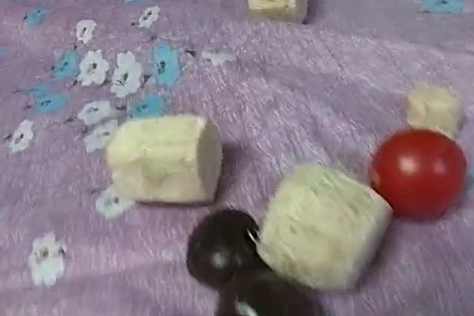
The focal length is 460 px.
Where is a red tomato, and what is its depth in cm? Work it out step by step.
Location: (419, 169)
Edges: (418, 128), (418, 219)
Span in pixels = 219 − 128 = 91 px
Real span ≈ 2.7 cm
Depth = focal length × real span ÷ span in pixels = 460 × 2.7 ÷ 91 = 13.6 cm
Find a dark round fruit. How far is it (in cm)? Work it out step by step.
Location: (220, 250)
Edges: (186, 263), (257, 231)
Span in pixels = √((257 − 186)² + (263 − 231)²) = 78 px
Real span ≈ 2.3 cm
Depth = focal length × real span ÷ span in pixels = 460 × 2.3 ÷ 78 = 13.6 cm
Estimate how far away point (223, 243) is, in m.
0.126
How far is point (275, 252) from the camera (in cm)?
12.1
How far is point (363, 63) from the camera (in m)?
0.184
